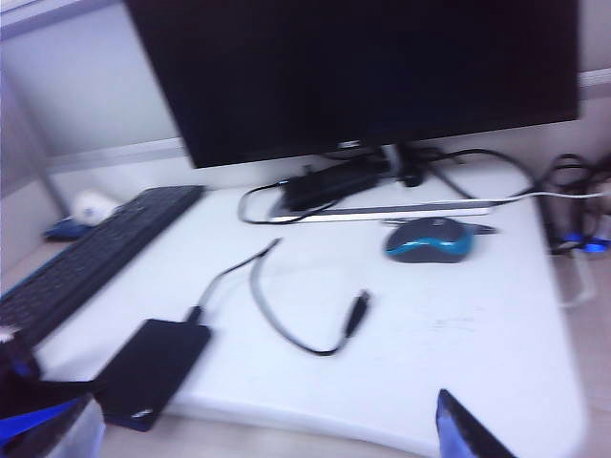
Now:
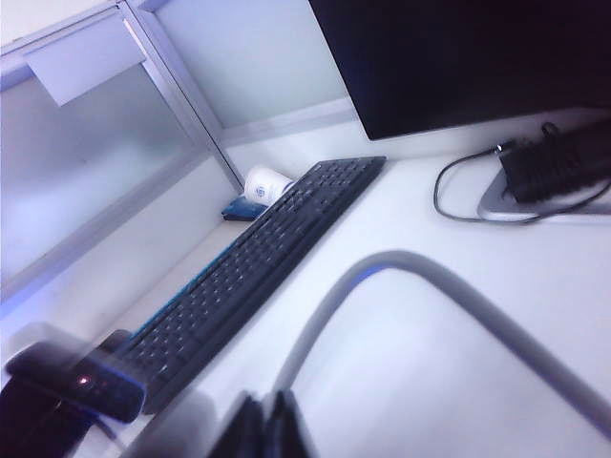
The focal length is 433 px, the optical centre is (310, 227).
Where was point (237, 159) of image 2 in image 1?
[63, 184]
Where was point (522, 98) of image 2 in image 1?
[289, 145]
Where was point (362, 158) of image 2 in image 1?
[186, 186]
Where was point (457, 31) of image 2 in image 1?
[251, 100]
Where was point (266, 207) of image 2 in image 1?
[93, 226]
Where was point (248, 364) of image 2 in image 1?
[89, 326]
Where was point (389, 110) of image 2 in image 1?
[207, 146]
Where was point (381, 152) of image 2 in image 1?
[202, 181]
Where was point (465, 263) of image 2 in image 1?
[256, 246]
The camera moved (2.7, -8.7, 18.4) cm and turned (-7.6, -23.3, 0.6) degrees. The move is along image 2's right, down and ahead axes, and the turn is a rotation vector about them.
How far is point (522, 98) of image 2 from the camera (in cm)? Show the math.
Same point in image 1: (289, 145)
Lens distortion: small
Without the rotation = (289, 145) rotated by (7.6, 23.3, -0.6) degrees = (474, 74)
Parallax in x = 474 - 522 = -48 px
Pixels from centre = 474 - 310 = 164 px
Depth = (focal length * move right - pixels from centre * move ahead) / parallax = (433 * 2.7 - 164 * 18.4) / (-48) = (1169.1 - 3017.6) / (-48) = -1848.5 / (-48) = 38.5 cm
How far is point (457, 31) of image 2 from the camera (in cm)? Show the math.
Same point in image 1: (251, 100)
Lens distortion: small
Without the rotation = (251, 100) rotated by (7.6, 23.3, -0.6) degrees = (430, 29)
Parallax in x = 430 - 457 = -27 px
Pixels from centre = 430 - 310 = 120 px
Depth = (focal length * move right - pixels from centre * move ahead) / parallax = (433 * 2.7 - 120 * 18.4) / (-27) = (1169.1 - 2208) / (-27) = -1038.9 / (-27) = 38.5 cm
